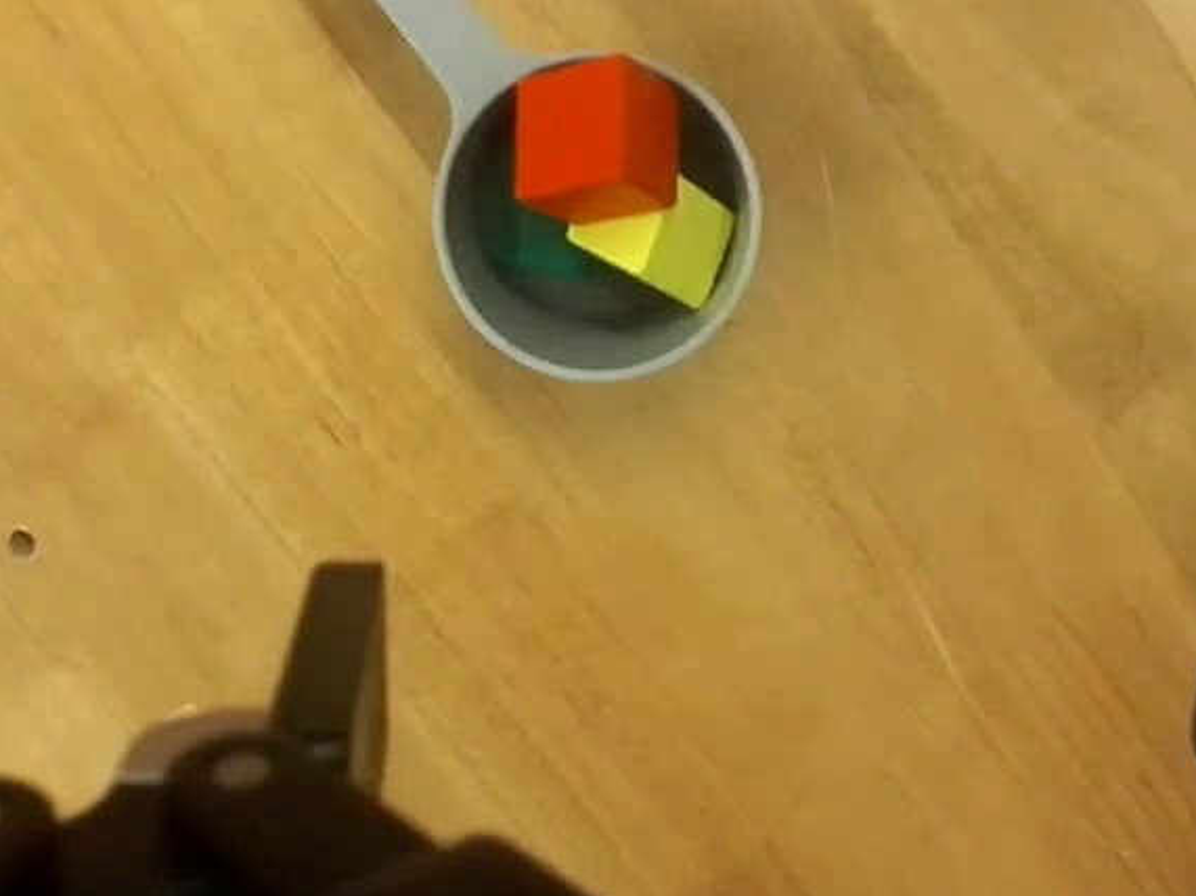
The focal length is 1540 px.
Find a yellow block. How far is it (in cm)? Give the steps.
Pixel: (683, 239)
Edges: (630, 275), (684, 178)
Apparent size = √((684 - 630)² + (275 - 178)²) = 111 px
Real size ≈ 2.9 cm
Distance from the camera = focal length × real size / apparent size = 1540 × 2.9 / 111 = 40.2 cm
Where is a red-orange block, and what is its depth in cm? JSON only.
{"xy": [591, 135], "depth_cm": 37.3}
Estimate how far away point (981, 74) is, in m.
0.442
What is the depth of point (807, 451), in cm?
47.4
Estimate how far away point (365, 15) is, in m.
0.453
